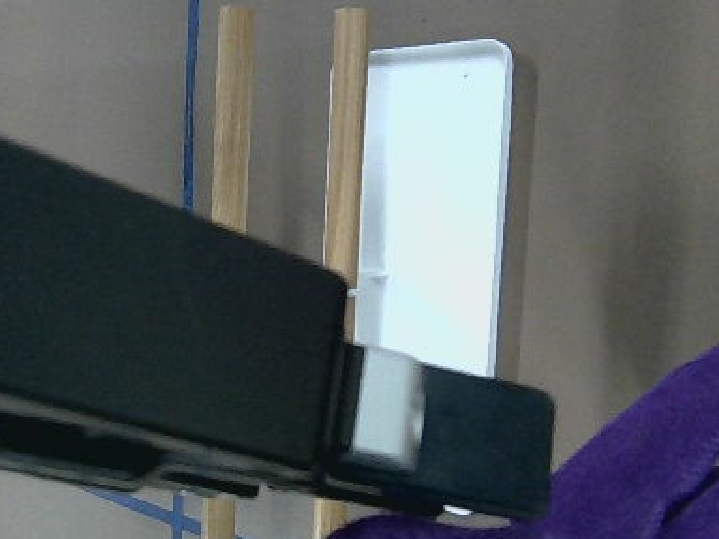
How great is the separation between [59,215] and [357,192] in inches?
11.45

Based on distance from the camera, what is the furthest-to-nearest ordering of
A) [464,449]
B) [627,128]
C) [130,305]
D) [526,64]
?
[526,64], [627,128], [464,449], [130,305]

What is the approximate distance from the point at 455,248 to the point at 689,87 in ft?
0.444

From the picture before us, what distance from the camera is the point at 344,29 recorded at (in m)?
0.373

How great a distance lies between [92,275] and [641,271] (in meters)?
0.354

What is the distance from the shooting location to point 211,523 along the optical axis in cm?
39.4

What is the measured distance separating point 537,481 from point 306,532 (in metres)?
0.419

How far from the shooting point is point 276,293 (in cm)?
11.1

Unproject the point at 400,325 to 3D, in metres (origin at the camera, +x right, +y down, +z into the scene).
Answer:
(0.023, 0.032, 0.489)

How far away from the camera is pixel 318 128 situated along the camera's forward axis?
0.517 meters

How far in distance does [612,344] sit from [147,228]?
354 mm

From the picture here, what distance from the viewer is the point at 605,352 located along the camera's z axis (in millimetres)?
425

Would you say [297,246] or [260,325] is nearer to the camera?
[260,325]

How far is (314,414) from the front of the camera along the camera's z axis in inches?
4.48

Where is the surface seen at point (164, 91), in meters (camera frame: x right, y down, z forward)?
(-0.135, -0.123, 0.592)

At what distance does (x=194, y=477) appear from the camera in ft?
0.466

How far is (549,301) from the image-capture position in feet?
1.442

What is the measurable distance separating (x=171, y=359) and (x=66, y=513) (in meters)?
0.643

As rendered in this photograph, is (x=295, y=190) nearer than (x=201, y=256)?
No

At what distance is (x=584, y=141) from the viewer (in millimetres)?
425

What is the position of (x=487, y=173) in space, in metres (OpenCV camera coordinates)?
(0.065, -0.049, 0.454)

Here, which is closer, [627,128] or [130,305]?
[130,305]

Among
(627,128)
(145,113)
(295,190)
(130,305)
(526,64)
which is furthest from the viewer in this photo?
(145,113)
